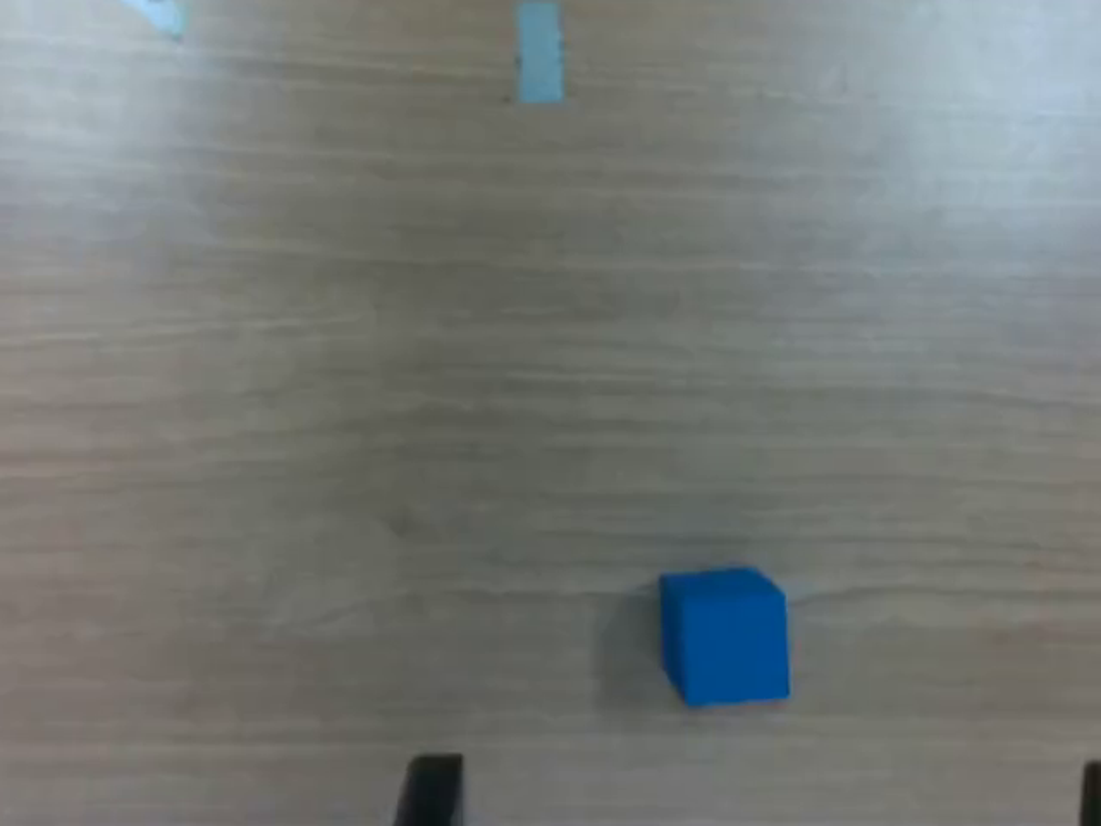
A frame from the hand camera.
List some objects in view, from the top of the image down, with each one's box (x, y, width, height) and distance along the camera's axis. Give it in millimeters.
- light blue tape strip: [516, 2, 48, 101], 257 mm
- blue cube: [661, 568, 129, 138], 248 mm

